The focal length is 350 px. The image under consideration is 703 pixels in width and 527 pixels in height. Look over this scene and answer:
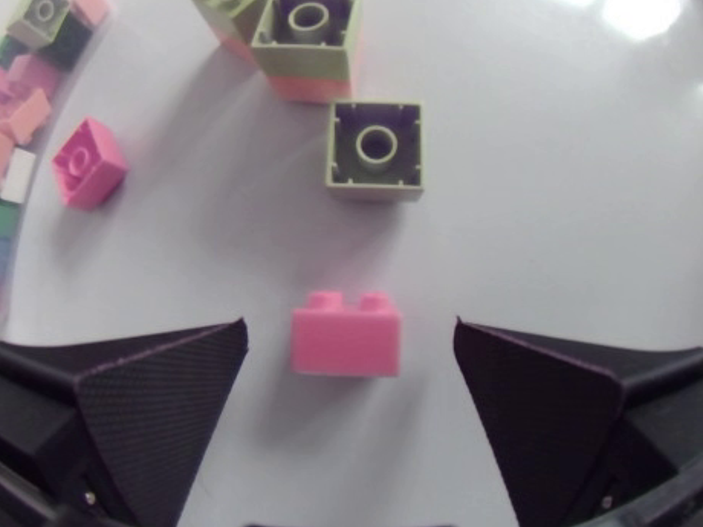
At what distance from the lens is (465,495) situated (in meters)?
0.123

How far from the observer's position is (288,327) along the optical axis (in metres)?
0.129

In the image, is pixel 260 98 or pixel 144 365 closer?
pixel 144 365

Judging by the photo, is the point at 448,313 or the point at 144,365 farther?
the point at 448,313

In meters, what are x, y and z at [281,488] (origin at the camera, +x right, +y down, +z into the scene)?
(-0.030, 0.100, 0.128)

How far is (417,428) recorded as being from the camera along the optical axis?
12.5 cm

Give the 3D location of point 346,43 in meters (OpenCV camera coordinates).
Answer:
(-0.002, -0.066, 0.089)

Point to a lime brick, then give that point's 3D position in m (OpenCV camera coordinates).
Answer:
[378, 144], at (0.009, -0.040, 0.113)

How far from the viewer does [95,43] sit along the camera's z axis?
0.140 metres

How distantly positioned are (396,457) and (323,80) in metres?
0.147

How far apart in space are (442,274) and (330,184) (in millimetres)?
54

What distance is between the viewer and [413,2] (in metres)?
0.131

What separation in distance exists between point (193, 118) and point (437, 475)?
189mm

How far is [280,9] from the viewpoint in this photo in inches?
3.74

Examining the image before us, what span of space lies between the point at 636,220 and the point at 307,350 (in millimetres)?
154

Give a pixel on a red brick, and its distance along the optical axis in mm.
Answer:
[346, 335], 97 mm

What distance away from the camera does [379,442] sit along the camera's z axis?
0.126 meters

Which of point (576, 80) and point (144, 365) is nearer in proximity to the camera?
point (144, 365)

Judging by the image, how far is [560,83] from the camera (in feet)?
0.411
